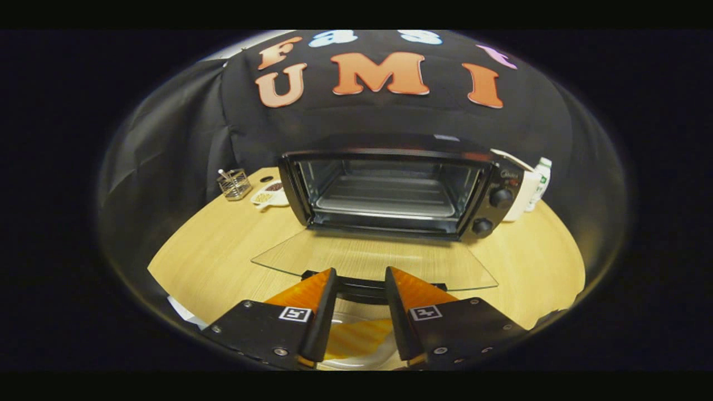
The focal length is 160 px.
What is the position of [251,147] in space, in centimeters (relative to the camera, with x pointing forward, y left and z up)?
(76.4, 62.6, 42.4)

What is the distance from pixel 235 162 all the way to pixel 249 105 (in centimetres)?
39.5

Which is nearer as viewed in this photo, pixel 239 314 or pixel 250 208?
pixel 239 314

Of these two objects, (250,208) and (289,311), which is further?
(250,208)

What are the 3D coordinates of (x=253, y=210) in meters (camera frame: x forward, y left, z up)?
(0.435, 0.312, 0.010)

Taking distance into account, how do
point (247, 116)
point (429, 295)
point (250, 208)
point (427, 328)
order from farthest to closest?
point (247, 116)
point (250, 208)
point (429, 295)
point (427, 328)

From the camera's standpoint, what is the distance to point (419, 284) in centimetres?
10.4

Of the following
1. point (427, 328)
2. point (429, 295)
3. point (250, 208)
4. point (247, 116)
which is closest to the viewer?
point (427, 328)

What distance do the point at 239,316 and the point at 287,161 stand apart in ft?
0.857

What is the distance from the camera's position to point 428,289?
93 millimetres

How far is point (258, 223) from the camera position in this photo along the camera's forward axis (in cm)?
38.5

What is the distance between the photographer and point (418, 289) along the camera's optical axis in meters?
0.095

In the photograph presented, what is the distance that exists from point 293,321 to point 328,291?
0.153 feet

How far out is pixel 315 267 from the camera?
294 mm

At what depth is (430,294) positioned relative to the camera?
8.5 centimetres

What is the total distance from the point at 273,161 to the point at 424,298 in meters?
1.007

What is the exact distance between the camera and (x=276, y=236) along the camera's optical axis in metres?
0.352

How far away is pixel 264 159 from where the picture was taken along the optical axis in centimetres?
83.4

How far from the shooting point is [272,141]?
76.1 centimetres

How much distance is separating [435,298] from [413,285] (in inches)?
0.96

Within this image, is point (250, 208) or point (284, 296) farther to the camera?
point (250, 208)

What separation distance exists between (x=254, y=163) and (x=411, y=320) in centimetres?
110.0

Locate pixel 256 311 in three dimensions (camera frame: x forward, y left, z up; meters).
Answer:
(0.061, 0.053, -0.057)
